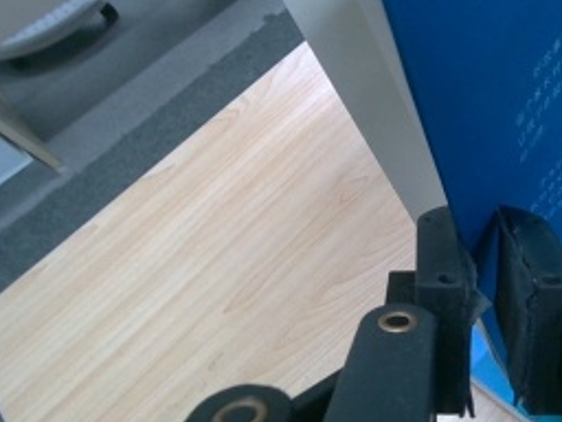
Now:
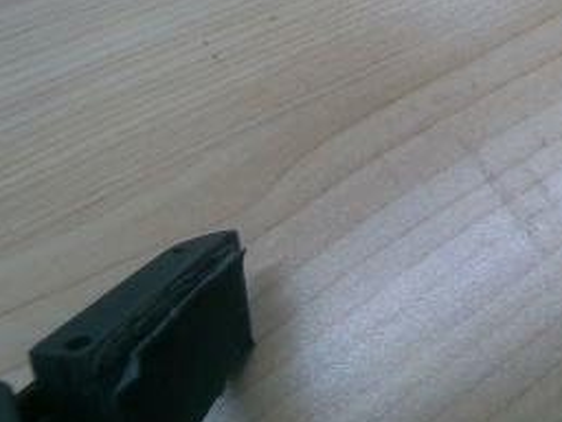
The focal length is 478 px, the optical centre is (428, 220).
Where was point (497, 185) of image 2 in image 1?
out of view
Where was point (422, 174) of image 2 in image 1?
out of view
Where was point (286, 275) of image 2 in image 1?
out of view
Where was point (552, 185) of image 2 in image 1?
out of view
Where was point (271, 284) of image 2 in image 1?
out of view
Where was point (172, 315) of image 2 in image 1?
on the gripper
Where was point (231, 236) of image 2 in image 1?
on the gripper
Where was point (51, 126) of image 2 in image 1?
out of view
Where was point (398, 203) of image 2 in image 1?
out of view
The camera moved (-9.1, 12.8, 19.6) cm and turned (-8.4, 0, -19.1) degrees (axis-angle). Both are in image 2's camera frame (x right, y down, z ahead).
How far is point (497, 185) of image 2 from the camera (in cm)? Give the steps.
Same point in image 1: out of view, so can't triangulate
Estimated depth ≈ 11.1 cm
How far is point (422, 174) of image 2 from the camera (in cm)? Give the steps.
Same point in image 1: out of view, so can't triangulate
Estimated depth ≈ 11.2 cm
